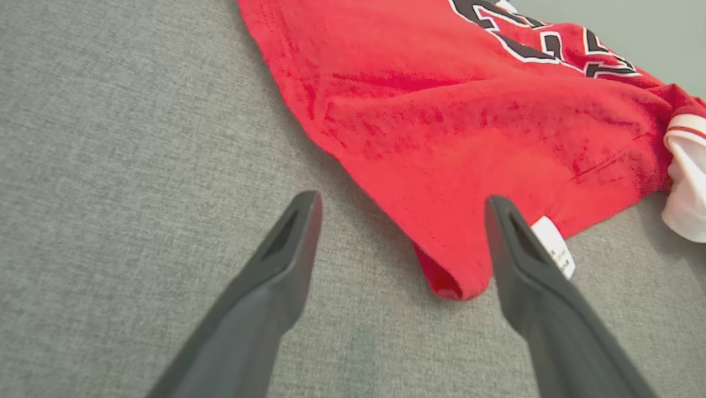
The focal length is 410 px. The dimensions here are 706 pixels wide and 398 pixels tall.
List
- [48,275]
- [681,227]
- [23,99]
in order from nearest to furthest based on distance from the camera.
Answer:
[48,275] < [23,99] < [681,227]

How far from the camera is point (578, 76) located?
0.772 feet

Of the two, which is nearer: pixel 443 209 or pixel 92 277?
pixel 92 277

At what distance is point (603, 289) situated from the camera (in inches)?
7.63

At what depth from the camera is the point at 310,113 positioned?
0.578ft

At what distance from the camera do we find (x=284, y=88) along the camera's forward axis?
0.176 m

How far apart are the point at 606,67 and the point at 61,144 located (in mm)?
299

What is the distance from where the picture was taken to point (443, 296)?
158 millimetres

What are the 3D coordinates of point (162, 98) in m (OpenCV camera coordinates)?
(-0.071, -0.038, 0.160)

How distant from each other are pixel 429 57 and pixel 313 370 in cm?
14.9

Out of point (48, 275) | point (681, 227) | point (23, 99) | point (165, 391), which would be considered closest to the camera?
point (165, 391)

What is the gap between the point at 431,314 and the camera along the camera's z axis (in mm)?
155

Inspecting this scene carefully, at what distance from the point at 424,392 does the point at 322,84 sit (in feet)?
0.428

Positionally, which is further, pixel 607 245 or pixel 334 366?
pixel 607 245

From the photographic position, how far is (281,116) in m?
0.176

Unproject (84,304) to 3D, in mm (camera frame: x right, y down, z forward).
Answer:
(-74, 29, 119)

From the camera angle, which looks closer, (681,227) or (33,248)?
(33,248)

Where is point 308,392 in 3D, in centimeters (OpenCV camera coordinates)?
(-1.3, 5.9, 12.9)

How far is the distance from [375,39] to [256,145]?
0.080m

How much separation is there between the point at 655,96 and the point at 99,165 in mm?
307

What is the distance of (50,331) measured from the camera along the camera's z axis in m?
0.114

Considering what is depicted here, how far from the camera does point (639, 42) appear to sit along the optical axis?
70.6 centimetres

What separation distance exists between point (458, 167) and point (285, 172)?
3.06 inches
